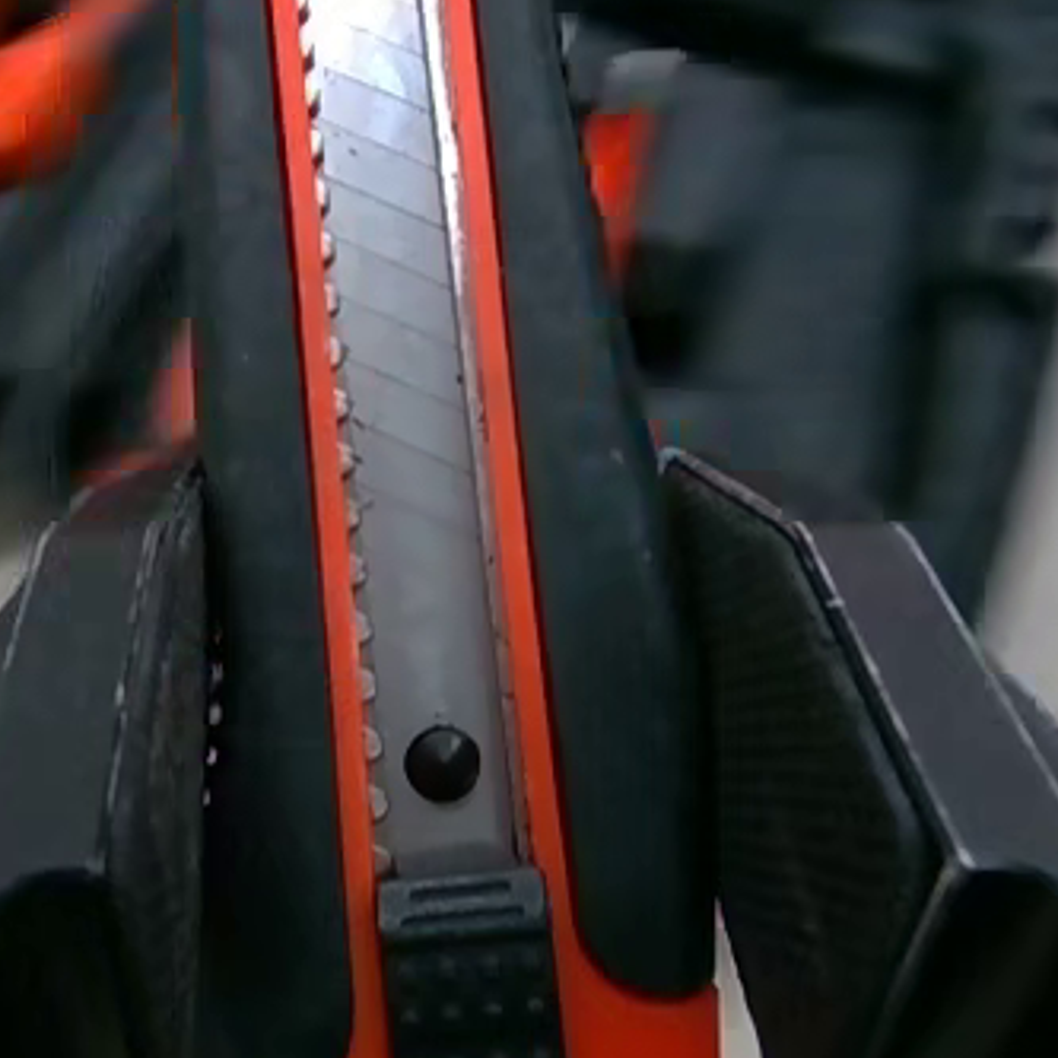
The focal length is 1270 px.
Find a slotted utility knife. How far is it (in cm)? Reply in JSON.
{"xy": [455, 1030], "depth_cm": 7.4}
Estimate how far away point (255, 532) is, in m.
0.084
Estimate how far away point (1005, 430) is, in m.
0.228
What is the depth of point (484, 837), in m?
0.079
